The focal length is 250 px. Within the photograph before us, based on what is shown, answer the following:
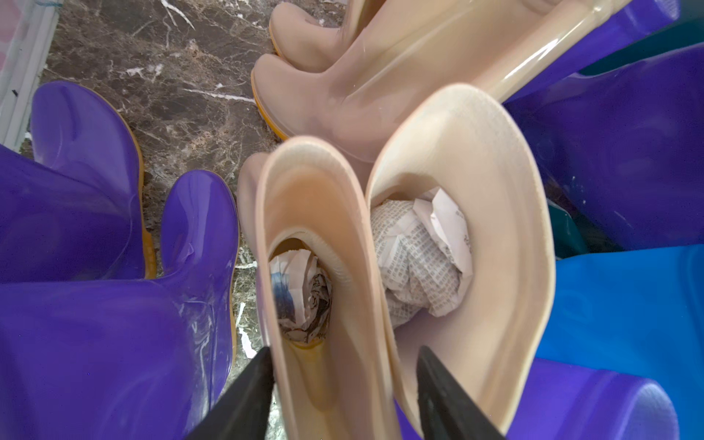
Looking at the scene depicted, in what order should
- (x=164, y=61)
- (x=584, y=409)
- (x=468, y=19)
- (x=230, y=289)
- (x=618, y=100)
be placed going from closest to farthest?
(x=584, y=409), (x=468, y=19), (x=618, y=100), (x=230, y=289), (x=164, y=61)

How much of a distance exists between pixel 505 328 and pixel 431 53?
0.21 metres

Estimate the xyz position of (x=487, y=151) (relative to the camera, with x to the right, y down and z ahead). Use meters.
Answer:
(0.079, -0.035, 0.135)

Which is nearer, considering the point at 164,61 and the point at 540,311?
the point at 540,311

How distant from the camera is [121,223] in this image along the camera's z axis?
242 mm

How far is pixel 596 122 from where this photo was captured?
0.23 metres

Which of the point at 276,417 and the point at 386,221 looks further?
the point at 276,417

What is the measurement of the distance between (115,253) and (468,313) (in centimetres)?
30.0

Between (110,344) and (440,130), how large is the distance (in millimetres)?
199

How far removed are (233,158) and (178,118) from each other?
0.09 meters

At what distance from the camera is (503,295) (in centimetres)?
12.7

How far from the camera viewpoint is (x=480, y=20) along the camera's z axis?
188 millimetres

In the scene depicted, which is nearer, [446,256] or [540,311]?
[540,311]

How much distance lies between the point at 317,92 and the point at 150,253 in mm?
264

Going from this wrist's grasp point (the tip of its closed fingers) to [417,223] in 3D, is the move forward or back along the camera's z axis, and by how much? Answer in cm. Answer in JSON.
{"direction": "forward", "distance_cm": 7.1}

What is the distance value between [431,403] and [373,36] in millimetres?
252

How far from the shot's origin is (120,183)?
0.26 meters

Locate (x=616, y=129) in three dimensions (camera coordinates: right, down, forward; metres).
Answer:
(0.240, -0.074, 0.216)

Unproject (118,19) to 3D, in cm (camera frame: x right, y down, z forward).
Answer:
(-30.3, -25.3, 33.1)

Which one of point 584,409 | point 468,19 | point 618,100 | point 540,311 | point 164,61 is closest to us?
point 540,311

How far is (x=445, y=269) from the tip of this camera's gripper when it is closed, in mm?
95

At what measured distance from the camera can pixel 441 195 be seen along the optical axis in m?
0.16

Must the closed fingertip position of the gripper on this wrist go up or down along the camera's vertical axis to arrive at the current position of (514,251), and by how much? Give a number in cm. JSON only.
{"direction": "up", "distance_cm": 3.5}

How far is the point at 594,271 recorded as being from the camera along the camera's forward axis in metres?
0.23

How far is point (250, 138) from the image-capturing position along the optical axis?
35.1cm

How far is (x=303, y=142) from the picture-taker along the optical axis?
0.09 metres

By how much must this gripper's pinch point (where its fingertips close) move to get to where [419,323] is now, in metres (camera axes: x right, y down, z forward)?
(0.056, 0.023, 0.088)
